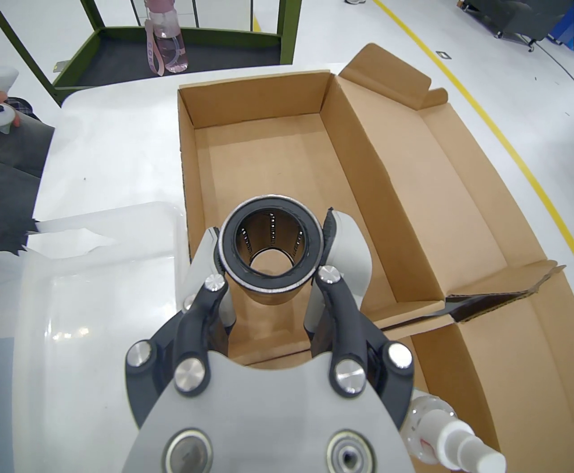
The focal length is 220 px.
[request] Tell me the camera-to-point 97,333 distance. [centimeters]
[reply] About 21.8 centimetres
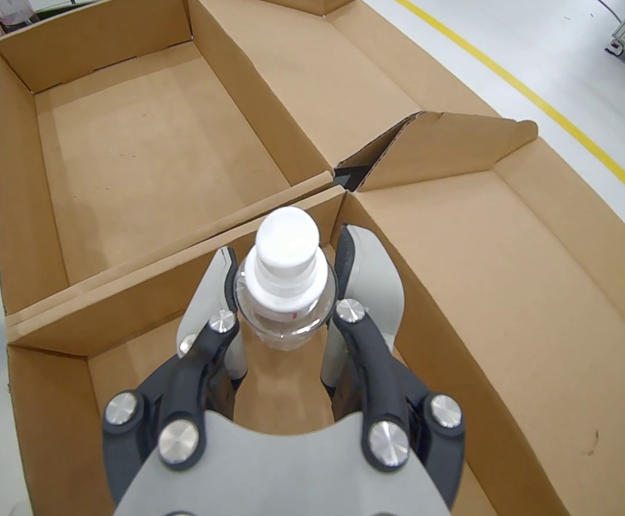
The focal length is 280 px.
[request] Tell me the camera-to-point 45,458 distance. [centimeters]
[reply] About 12.4 centimetres
